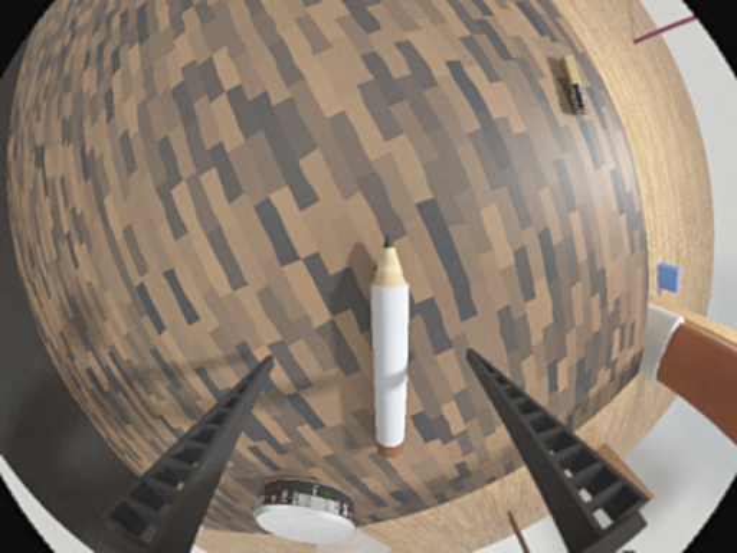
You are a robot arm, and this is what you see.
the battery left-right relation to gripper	right
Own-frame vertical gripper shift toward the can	down
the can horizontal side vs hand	left
